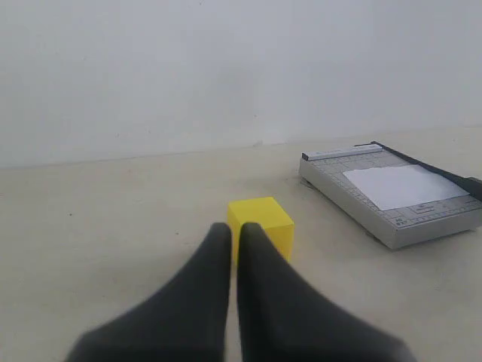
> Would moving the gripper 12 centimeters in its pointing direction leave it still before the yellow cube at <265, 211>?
yes
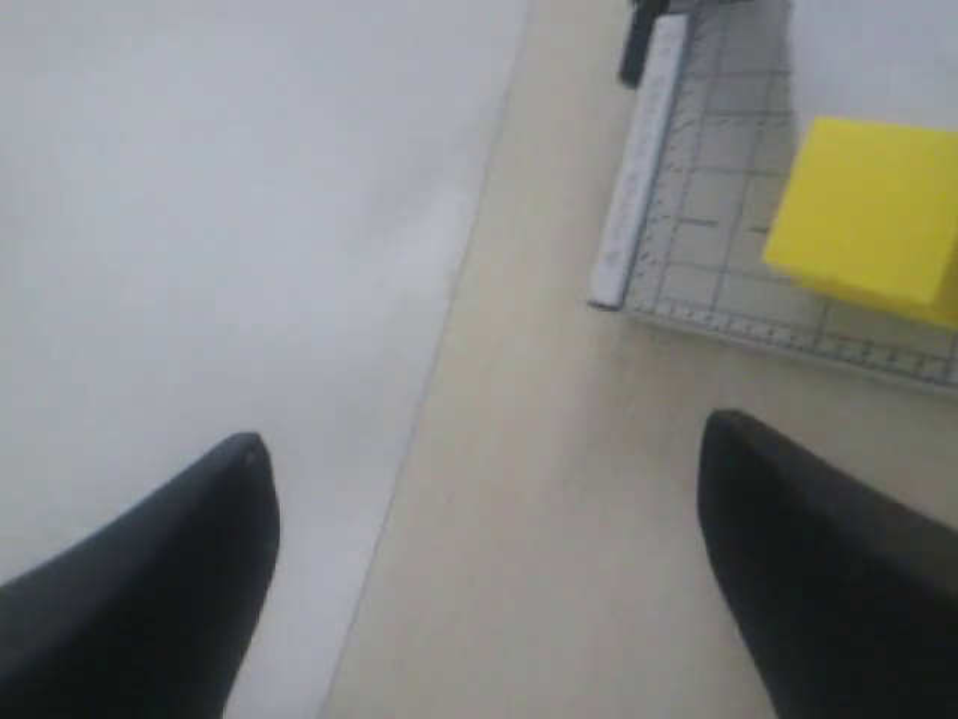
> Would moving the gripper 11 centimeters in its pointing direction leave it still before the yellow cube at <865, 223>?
yes
